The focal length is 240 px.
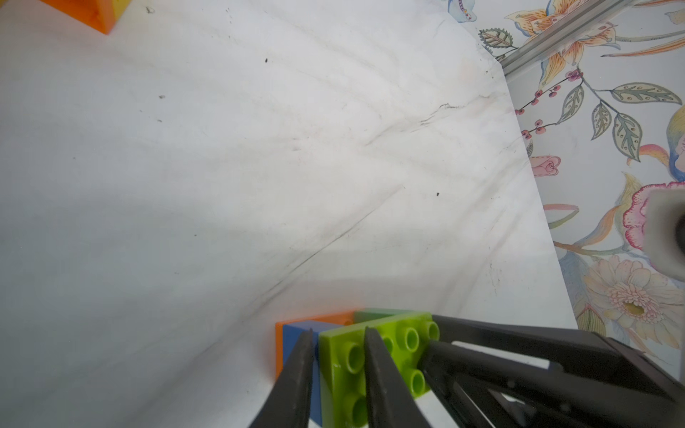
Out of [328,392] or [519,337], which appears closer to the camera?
[328,392]

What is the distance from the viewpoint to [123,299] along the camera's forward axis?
10.3 cm

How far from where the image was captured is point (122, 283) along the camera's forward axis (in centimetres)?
10.4

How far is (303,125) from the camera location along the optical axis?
182 millimetres

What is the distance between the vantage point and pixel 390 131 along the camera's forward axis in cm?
24.4

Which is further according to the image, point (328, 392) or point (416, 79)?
point (416, 79)

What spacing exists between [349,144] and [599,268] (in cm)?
56.3

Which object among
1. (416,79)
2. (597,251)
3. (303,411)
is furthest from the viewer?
(597,251)

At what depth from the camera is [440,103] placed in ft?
1.073

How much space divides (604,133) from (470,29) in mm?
330

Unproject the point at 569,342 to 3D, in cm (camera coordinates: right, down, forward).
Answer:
(10.8, 5.9, 11.3)

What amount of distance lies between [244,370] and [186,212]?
8.1 cm

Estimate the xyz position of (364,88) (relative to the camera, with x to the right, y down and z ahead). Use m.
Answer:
(0.024, -0.111, 0.237)

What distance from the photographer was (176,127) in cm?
13.2

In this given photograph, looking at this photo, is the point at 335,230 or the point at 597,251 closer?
the point at 335,230

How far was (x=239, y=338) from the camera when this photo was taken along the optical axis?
124 millimetres

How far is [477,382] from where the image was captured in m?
0.109

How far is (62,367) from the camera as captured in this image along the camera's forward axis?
3.51 inches

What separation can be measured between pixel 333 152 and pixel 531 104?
0.626 metres

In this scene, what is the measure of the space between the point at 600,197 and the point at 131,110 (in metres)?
0.697

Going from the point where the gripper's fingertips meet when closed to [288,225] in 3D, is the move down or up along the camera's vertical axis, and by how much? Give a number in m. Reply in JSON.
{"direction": "up", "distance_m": 0.040}

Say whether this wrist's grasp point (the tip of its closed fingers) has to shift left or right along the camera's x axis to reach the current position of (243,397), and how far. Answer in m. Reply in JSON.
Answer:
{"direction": "left", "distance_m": 0.047}

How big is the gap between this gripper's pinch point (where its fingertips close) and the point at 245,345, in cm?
5.9

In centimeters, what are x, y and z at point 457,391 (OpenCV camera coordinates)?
(5.3, 7.7, 10.8)

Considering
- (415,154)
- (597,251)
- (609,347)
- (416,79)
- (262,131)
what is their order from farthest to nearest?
(597,251), (416,79), (415,154), (262,131), (609,347)

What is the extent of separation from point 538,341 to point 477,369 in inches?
1.45

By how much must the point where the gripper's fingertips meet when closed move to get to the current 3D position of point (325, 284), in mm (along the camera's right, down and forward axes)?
(-10, -4, 64)
